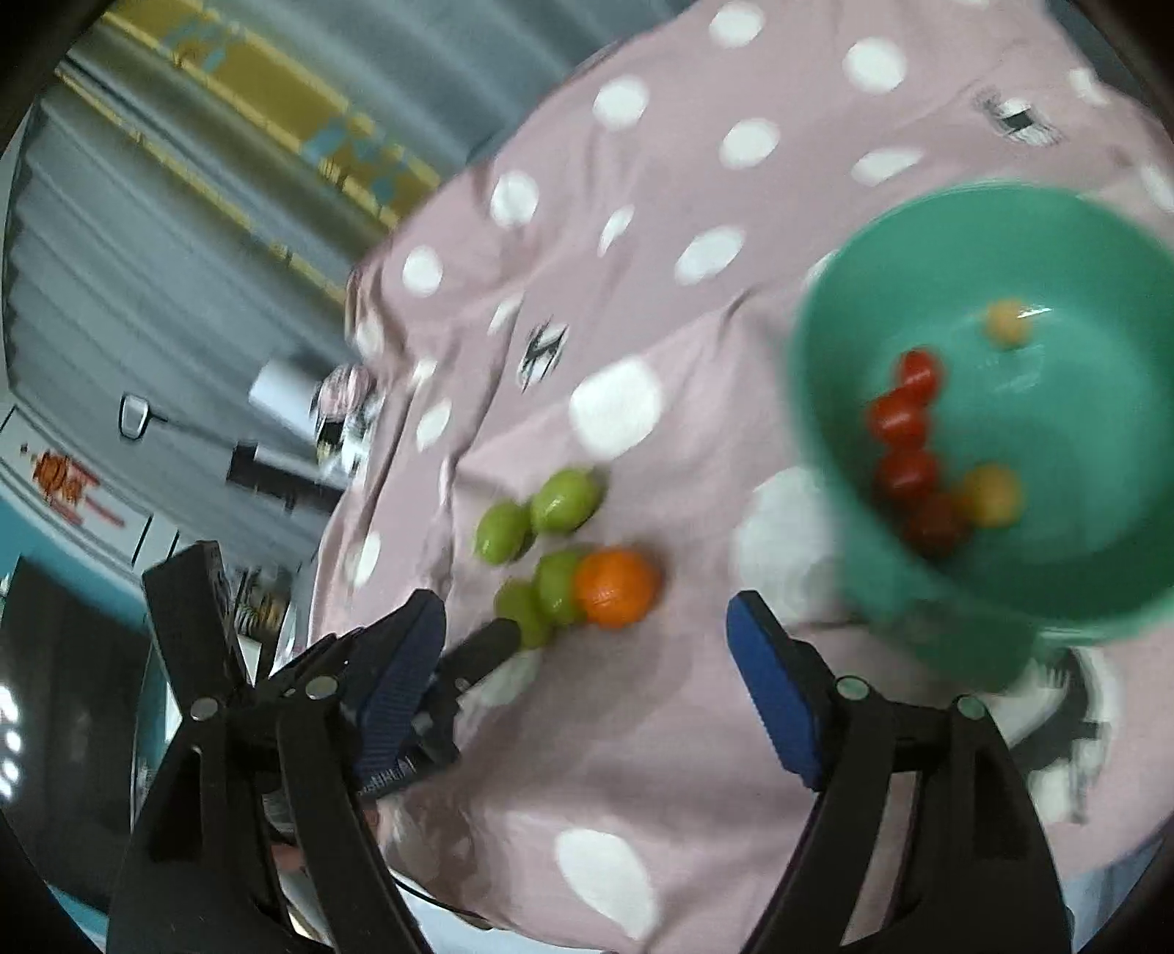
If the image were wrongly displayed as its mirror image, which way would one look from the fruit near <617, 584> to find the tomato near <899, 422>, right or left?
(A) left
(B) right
(A) left
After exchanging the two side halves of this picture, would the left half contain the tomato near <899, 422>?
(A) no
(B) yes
(B) yes
